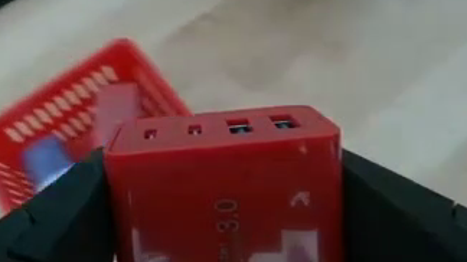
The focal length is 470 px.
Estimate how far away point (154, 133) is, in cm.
9.7
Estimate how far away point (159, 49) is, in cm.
35.0
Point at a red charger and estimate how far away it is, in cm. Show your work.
Location: (224, 177)
Edge pixels: (117, 226), (341, 220)
Apparent size = √((341 - 117)² + (226 - 220)²) = 224 px
True size ≈ 4.2 cm
Distance from the camera = focal length · true size / apparent size = 470 · 4.2 / 224 = 8.8 cm
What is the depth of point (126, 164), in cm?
8.6
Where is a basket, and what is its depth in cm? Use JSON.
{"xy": [54, 113], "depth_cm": 29.0}
